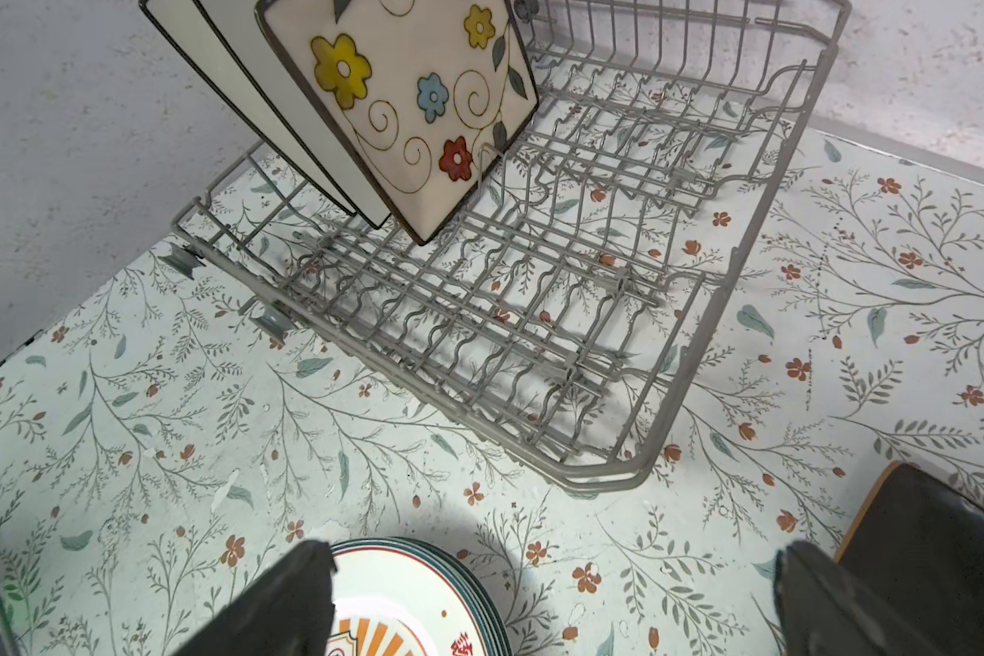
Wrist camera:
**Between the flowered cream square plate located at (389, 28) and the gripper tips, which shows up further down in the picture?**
The gripper tips.

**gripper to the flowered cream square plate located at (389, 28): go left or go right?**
Left.

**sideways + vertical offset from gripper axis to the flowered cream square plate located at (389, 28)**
Left: 12.8 cm / up: 9.3 cm.

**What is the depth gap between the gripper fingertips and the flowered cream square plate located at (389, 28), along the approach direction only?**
36.5 cm.

